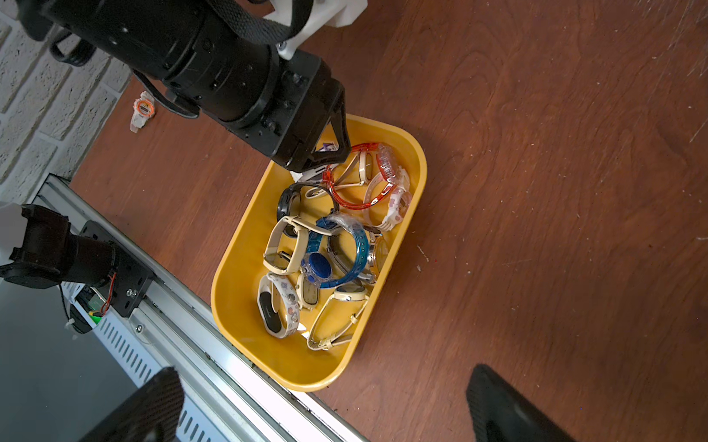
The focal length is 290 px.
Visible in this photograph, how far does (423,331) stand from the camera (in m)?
0.292

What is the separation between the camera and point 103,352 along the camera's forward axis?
375 millimetres

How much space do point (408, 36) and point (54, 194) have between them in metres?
0.684

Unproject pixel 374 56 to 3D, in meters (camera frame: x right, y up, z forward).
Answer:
(0.025, 0.206, 0.394)

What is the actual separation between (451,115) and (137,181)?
48.5 cm

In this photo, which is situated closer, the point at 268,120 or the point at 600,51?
the point at 268,120

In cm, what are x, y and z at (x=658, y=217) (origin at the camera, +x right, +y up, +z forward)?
(25.7, 0.3, 27.4)

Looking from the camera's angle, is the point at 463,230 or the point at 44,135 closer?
the point at 463,230

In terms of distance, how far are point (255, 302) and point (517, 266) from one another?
0.902ft

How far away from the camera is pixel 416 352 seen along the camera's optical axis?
0.947ft

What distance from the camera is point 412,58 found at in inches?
14.91

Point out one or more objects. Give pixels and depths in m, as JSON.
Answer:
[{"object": "orange-faced watch", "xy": [142, 111], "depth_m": 0.484}]

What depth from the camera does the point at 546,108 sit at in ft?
1.056

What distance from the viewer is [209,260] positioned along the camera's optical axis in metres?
0.373

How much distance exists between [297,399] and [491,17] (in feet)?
1.539

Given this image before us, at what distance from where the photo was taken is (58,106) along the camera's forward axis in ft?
1.718

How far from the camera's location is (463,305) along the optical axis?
0.290m

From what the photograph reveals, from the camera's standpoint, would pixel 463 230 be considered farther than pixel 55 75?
No
